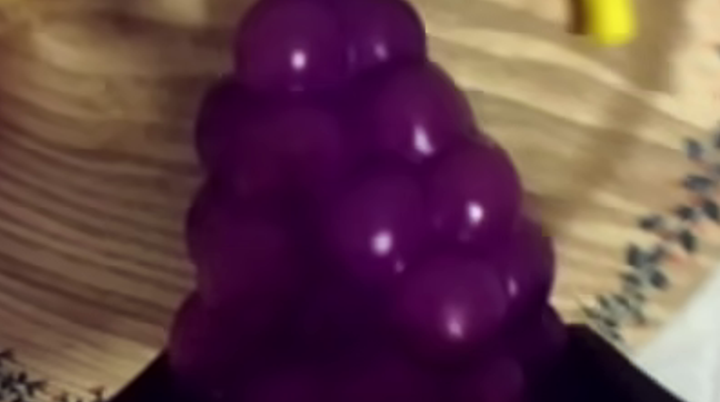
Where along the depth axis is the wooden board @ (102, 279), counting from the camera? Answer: 0.193 meters
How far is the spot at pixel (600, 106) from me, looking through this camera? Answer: 0.181 meters
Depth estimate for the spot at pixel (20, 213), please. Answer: 0.183 meters
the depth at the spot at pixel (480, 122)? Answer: 0.182 meters
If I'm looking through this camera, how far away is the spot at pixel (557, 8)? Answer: 0.171 meters
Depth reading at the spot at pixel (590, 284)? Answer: 0.198 meters
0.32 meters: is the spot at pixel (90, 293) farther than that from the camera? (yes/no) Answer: no
